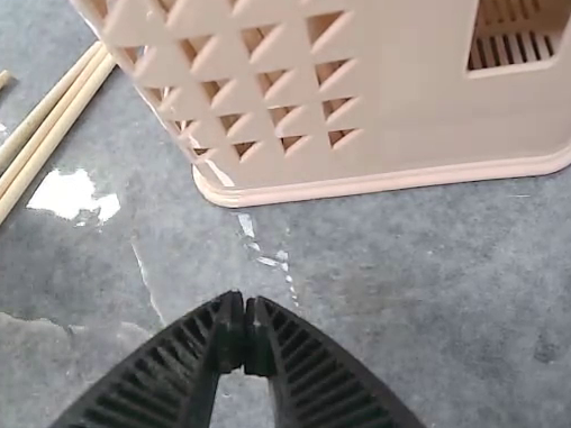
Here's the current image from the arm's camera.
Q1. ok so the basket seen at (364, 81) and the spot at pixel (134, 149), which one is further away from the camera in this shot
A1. The spot at pixel (134, 149) is farther.

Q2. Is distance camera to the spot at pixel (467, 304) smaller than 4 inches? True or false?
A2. false

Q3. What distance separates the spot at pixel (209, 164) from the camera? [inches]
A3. Maybe 6.9 inches.

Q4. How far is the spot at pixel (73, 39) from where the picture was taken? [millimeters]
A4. It's 262 millimeters away.

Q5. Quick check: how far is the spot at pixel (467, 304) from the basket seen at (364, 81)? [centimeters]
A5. I'd say 8.2 centimeters.

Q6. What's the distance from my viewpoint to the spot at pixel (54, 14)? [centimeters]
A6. It's 27.5 centimeters away.

